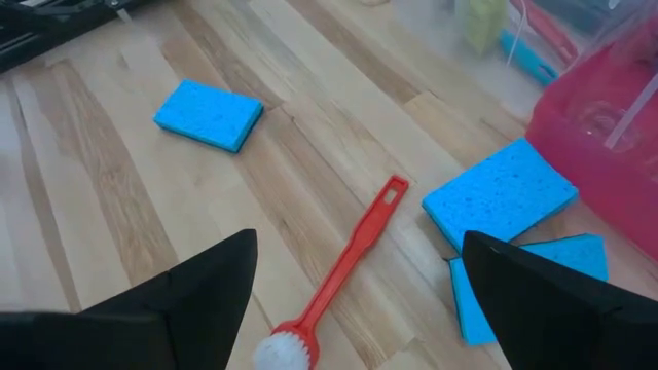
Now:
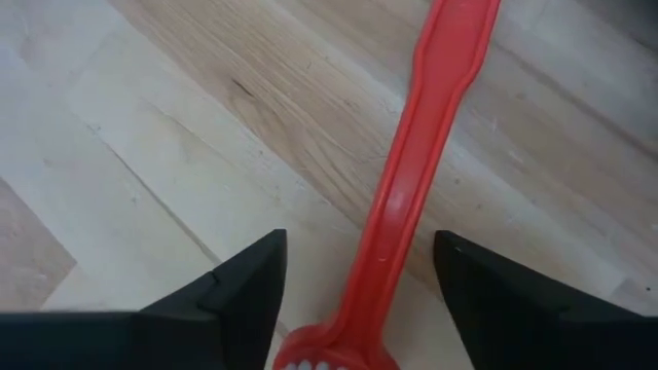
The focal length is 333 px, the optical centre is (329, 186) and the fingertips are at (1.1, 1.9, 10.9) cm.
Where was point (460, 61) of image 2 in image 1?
[365, 238]
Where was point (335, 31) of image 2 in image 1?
[326, 210]
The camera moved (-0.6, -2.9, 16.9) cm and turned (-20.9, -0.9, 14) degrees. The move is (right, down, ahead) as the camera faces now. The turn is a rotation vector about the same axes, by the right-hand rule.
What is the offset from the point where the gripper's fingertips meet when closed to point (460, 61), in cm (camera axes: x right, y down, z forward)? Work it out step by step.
In image 1: (365, 238)
Lens distortion: small
Without the rotation = (365, 238) rotated by (20.9, 0.9, -14) degrees = (368, 105)
Disparity in x = 368 - 460 = -92 px
Pixels from centre = 368 - 329 = 39 px
Depth = (focal length × move right - pixels from centre × move ahead) / disparity = (333 × (-0.6) - 39 × 16.9) / (-92) = (-199.8 - 659.1) / (-92) = -858.9 / (-92) = 9.3 cm
Right of the camera = (x - centre x) × depth / focal length = (460 - 329) × 9.3 / 333 = 3.7 cm
Down from the camera = (y - centre y) × depth / focal length = (61 - 186) × 9.3 / 333 = -3.5 cm
From the fingertips = (right, down, depth) - fingertips = (3.7, -3.5, 9.3) - (1.1, 1.9, 10.9) = (2.6, -5.4, -1.6) cm
Is that point where the fingertips would close? no
